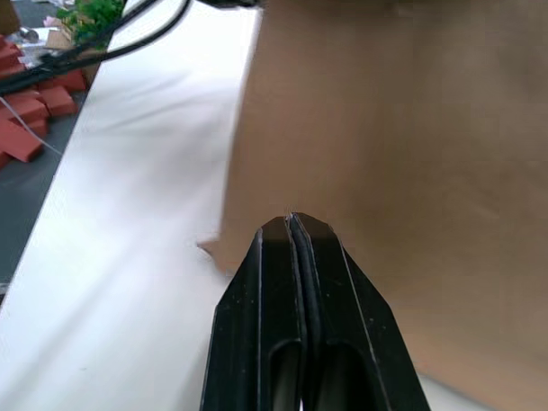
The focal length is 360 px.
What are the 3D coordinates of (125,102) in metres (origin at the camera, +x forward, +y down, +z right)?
(0.251, -0.075, -0.107)

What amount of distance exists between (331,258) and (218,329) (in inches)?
1.01

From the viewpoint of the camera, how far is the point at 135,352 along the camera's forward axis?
0.140m

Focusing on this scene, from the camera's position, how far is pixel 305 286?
0.066 meters

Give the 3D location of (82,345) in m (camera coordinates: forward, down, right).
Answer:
(0.140, 0.057, -0.078)

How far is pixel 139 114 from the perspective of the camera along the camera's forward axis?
0.244 meters

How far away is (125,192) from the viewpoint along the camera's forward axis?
7.64 inches

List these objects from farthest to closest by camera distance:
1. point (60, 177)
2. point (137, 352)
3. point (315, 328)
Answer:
point (60, 177) > point (137, 352) > point (315, 328)

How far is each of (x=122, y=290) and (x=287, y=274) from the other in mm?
118

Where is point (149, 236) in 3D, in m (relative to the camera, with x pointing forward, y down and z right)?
(0.176, 0.016, -0.062)

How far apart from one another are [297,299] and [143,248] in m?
0.128

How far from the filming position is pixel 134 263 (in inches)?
6.54

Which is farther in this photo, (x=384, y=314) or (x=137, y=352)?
(x=137, y=352)

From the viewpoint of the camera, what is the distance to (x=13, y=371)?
5.02 inches

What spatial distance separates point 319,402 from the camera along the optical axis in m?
0.061

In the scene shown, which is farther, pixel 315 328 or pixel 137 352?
pixel 137 352

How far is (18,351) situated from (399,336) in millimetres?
143

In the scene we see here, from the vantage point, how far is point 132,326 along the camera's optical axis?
0.481 feet

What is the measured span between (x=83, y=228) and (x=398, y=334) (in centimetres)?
16.2

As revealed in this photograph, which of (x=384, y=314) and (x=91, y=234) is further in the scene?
(x=91, y=234)

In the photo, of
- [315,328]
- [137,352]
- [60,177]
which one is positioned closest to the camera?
[315,328]

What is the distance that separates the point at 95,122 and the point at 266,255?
0.694ft

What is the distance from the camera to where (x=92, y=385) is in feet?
0.429
